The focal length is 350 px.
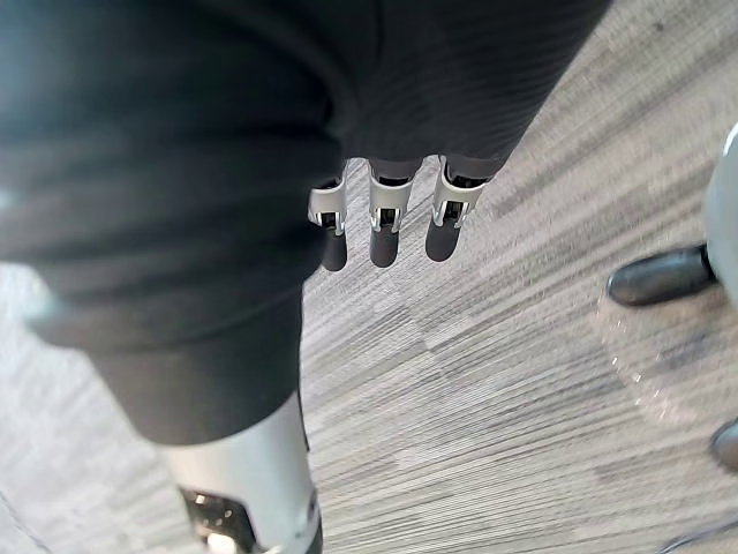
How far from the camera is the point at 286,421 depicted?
0.07 m

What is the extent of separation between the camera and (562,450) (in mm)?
553

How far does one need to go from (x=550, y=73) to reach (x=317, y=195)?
0.09m

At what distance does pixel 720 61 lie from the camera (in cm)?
41.9

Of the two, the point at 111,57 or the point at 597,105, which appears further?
the point at 597,105

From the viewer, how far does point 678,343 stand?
47.2 cm

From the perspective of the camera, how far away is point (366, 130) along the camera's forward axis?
81mm

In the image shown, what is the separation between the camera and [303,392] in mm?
828

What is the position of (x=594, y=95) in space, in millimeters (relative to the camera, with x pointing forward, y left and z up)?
(492, -332, 281)

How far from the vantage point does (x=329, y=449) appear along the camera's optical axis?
2.626 ft

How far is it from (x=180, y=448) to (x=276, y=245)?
1.48 inches

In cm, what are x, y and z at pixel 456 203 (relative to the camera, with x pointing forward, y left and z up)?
(14.9, -4.1, 3.8)

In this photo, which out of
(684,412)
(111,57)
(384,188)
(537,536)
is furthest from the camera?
(537,536)

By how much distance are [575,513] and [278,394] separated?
68.9 centimetres

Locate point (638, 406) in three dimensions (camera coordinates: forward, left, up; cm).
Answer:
(49.9, -39.9, -16.7)

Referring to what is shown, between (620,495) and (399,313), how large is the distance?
0.44 meters

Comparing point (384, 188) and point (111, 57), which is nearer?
point (111, 57)

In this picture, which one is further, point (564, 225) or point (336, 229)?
point (564, 225)

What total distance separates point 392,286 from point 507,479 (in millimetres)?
395

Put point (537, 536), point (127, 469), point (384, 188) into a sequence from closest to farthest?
point (384, 188), point (537, 536), point (127, 469)

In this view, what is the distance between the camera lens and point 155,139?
41 mm

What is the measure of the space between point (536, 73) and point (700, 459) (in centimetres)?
64.3

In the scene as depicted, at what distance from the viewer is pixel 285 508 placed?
0.218 ft
